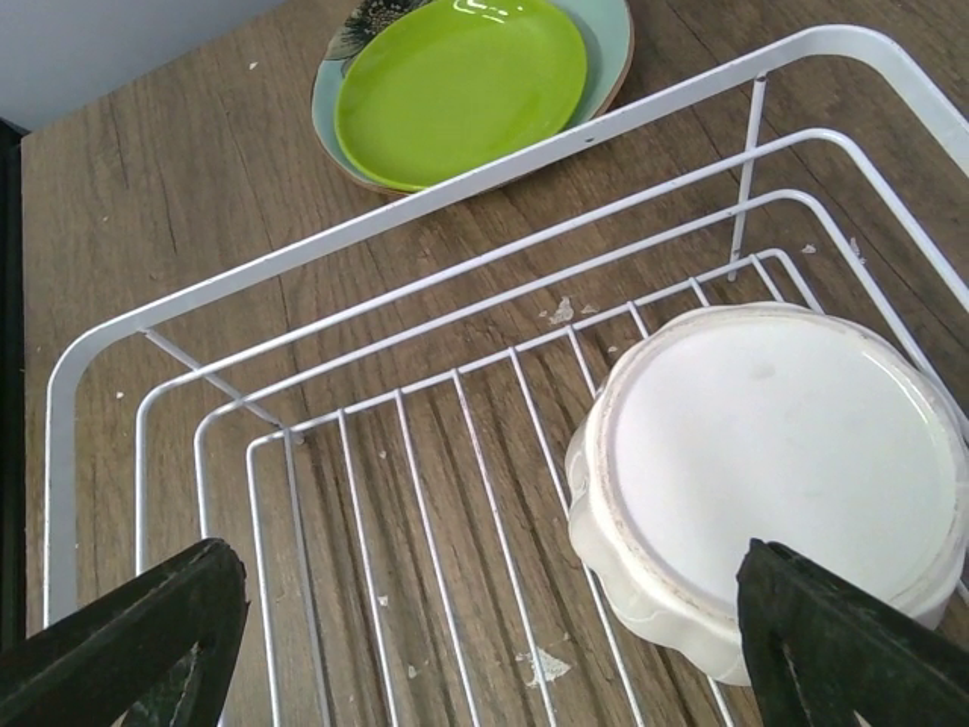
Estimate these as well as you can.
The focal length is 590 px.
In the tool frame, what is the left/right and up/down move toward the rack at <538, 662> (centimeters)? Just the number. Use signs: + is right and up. 2.0, -13.7
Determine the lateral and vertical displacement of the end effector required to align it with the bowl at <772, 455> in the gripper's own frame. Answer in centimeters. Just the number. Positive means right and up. 9.3, -3.8
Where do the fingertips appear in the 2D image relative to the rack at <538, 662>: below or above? above
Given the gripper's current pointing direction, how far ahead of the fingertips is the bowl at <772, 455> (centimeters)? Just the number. 9.2
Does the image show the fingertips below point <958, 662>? no
